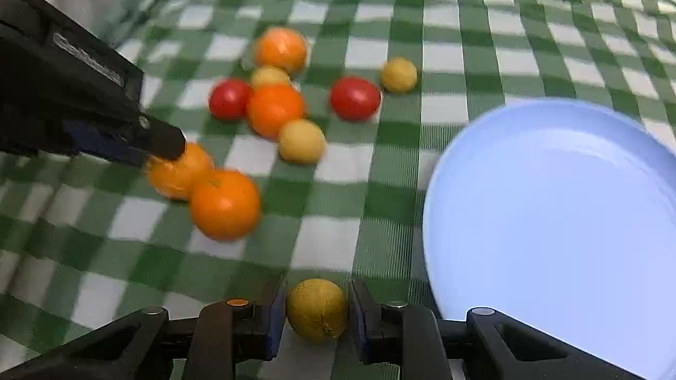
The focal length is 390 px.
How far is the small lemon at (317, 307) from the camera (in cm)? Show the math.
Physical size ≈ 2.3 cm
Endpoints: (317, 278), (317, 343)
Apparent size = 343 - 278 = 65 px
Depth = focal length · physical size / apparent size = 390 · 2.3 / 65 = 13.8 cm
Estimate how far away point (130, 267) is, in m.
0.204
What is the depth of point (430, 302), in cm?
17.3
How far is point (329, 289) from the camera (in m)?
0.136
